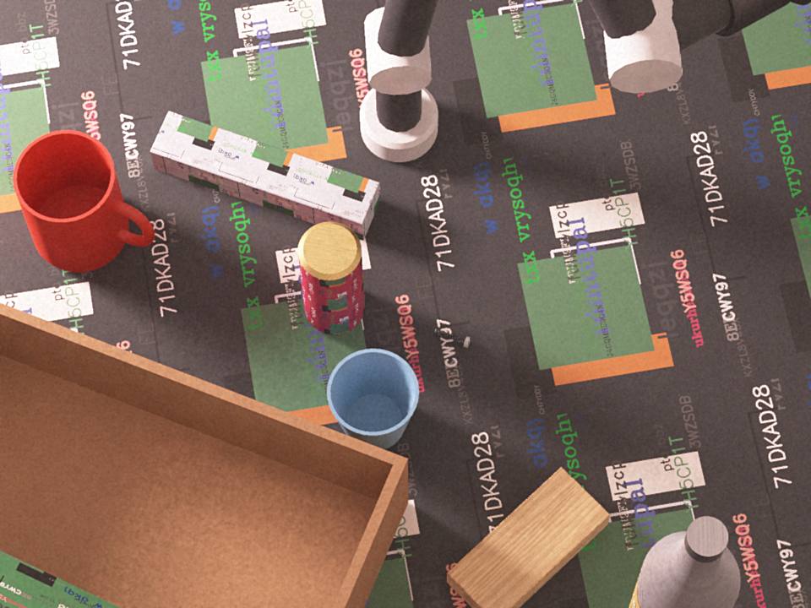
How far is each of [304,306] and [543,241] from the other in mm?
223

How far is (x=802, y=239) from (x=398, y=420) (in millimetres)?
398

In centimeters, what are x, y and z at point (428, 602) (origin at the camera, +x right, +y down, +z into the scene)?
(2.0, 25.1, 203.2)

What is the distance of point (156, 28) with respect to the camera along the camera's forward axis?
2236mm

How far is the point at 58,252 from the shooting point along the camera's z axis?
210.9cm

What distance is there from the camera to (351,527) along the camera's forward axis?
2054mm

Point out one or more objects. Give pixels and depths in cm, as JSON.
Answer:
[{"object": "mug", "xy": [72, 190], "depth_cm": 217.1}, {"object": "bottle", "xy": [689, 570], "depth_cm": 177.8}]

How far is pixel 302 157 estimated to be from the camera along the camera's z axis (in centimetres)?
214.4

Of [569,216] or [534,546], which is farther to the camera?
[569,216]

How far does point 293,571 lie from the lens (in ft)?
6.69

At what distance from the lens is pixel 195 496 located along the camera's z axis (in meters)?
2.06

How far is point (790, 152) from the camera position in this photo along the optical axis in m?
2.19

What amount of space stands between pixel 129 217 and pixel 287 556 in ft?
1.05

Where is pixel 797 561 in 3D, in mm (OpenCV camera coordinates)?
(331, 218, 2044)

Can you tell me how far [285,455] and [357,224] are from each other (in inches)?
8.69

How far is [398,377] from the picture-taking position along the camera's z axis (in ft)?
6.75
